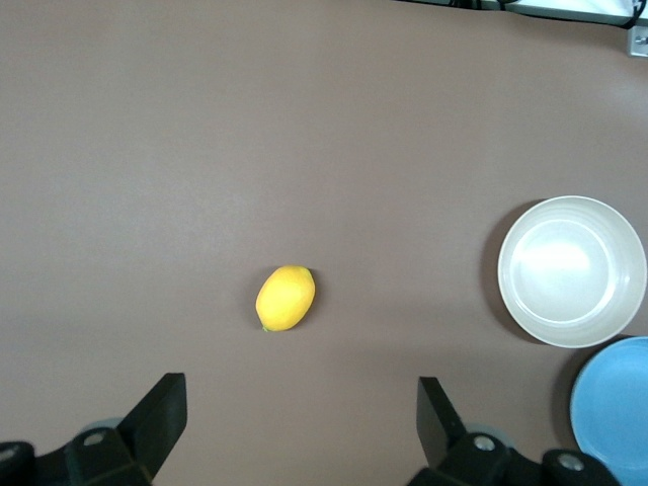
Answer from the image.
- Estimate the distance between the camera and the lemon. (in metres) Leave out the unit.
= 0.464
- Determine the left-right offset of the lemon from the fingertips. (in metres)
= left by 0.040
